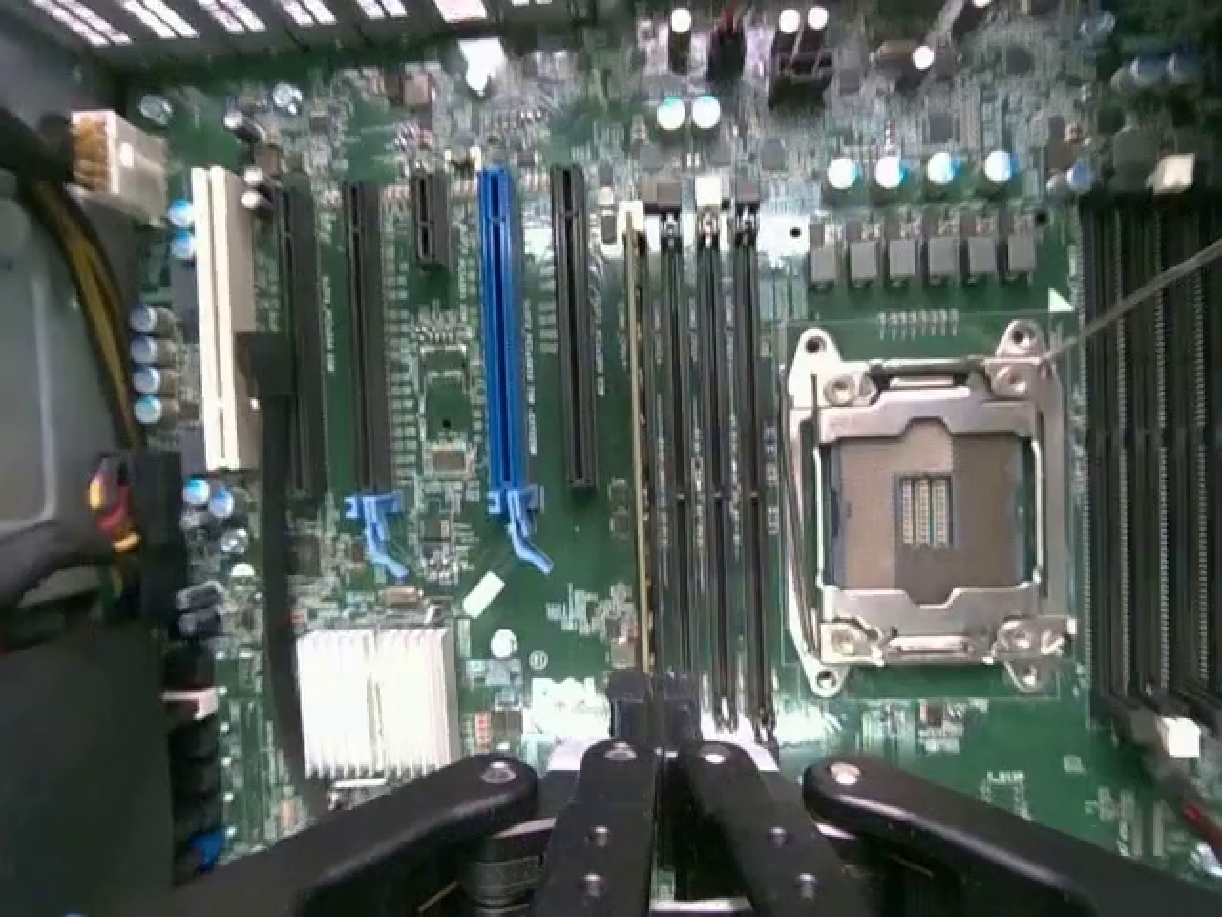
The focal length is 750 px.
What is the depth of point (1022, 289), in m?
0.206
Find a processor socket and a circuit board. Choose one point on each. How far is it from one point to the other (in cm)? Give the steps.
Processor socket: pixel (927, 463), depth ≈ 20.8 cm
Circuit board: pixel (558, 593), depth ≈ 22.1 cm
Gap in the image plane ≈ 11.0 cm
Depth gap = 22.1 − 20.8 = 1.3 cm
Distance = √(gap in the image plane² + depth gap²) = √(11.0² + 1.3²) = 11.1 cm
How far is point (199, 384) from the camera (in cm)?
22.9
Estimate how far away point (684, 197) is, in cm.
21.3
